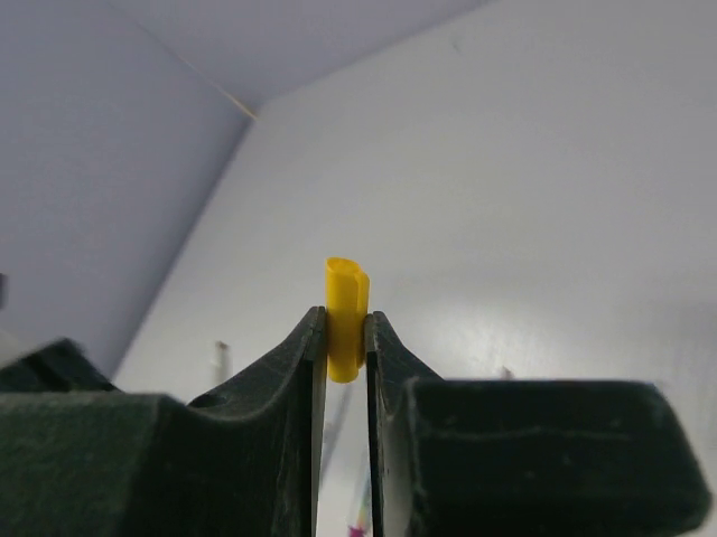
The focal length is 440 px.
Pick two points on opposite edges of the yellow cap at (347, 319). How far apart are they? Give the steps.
True size ~ 4.4 cm
Edges: (347, 260), (347, 382)
Size in the image = 382 - 260 = 122 px
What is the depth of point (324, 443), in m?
0.358
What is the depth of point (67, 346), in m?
0.254
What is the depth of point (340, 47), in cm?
67.3
